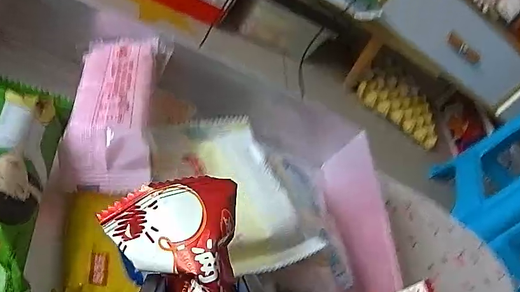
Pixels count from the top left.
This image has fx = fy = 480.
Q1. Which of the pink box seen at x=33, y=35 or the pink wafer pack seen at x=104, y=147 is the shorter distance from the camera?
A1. The pink wafer pack.

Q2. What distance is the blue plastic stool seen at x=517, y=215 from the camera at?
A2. 80.2 cm.

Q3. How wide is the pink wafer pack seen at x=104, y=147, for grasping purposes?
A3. 3.5 cm.

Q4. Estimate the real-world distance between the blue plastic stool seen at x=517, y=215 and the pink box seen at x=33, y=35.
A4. 93.3 cm.

